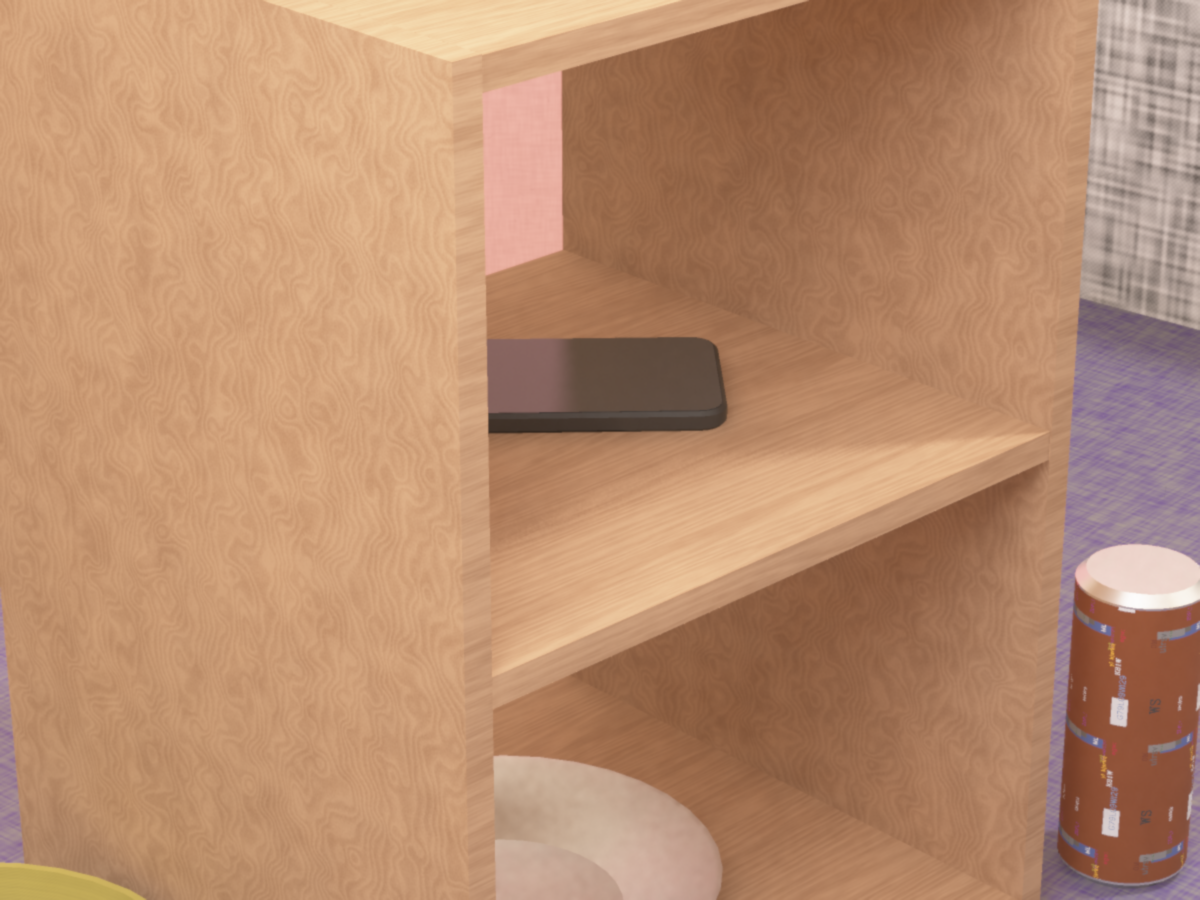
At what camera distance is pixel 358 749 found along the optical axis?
105.2cm

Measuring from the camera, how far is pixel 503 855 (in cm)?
128.9

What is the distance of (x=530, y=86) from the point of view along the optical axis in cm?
356.0

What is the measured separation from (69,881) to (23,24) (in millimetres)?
325

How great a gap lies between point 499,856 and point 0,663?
308mm

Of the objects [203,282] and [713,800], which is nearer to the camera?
[203,282]

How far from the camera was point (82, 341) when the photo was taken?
1105 mm

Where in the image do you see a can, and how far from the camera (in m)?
(1131,716), 1.258 m

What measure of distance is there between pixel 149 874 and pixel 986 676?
33.2 centimetres

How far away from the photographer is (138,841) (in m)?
1.177

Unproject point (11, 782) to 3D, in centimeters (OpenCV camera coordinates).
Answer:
(-25.4, 14.4, 137.4)

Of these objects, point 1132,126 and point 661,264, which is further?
point 1132,126

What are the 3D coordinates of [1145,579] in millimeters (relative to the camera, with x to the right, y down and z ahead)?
(215, 51, 1252)

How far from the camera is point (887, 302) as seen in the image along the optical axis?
122.4 centimetres

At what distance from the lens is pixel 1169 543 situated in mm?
1589

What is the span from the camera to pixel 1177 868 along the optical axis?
129.7 cm

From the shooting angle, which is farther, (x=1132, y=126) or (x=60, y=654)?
(x=1132, y=126)

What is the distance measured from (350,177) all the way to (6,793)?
1.625ft
